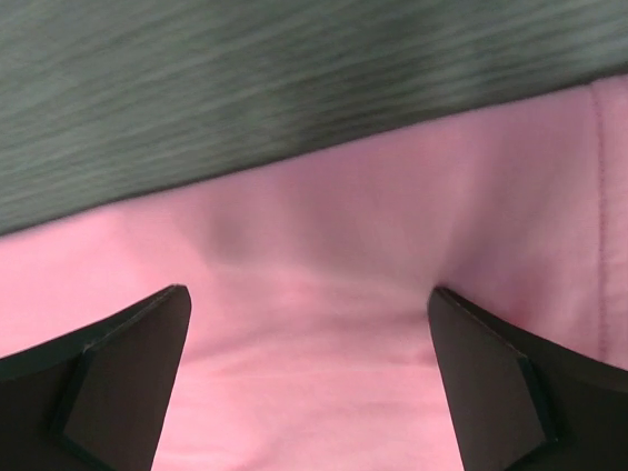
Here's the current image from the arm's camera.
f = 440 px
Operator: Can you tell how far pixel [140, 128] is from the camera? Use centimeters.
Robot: 15 cm or so.
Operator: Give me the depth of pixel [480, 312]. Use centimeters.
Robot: Estimated at 12 cm.
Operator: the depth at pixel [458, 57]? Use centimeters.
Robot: About 11 cm.
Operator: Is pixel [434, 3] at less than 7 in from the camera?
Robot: yes
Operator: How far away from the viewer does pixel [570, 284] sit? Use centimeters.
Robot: Depth: 13 cm.
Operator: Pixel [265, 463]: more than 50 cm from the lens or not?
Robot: no
